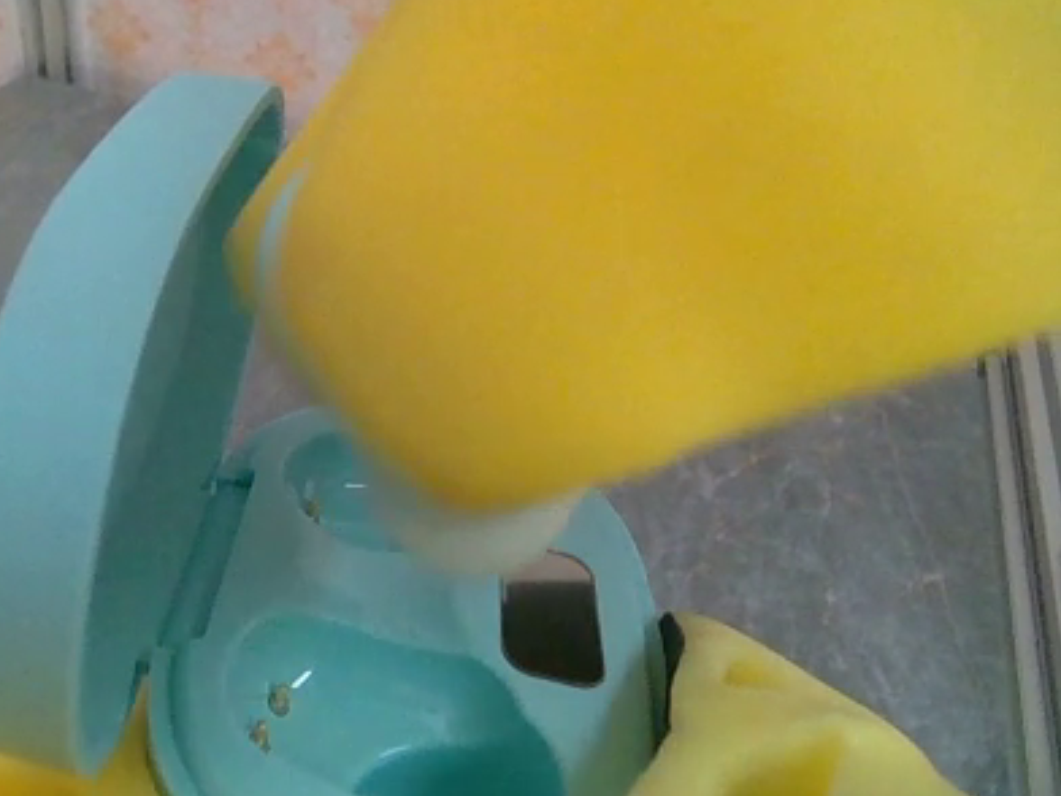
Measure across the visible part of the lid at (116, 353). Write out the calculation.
True size ≈ 4.8 cm
Opposite edges: (3, 751), (196, 77)
Size in pixels = sqrt((196 - 3)^2 + (751 - 77)^2) = 701 px
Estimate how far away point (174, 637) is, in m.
0.079
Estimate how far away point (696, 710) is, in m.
0.075
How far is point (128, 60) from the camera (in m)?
0.858
